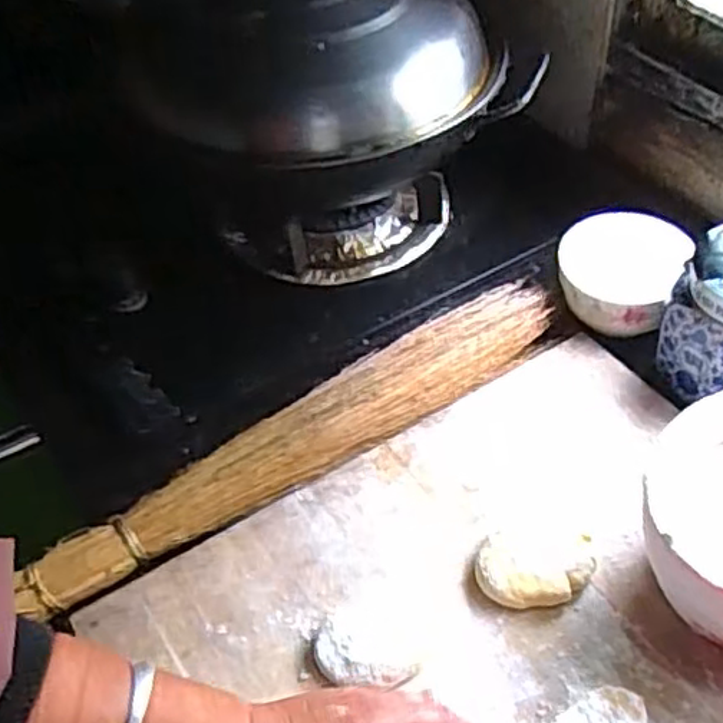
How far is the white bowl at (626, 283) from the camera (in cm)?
71.0
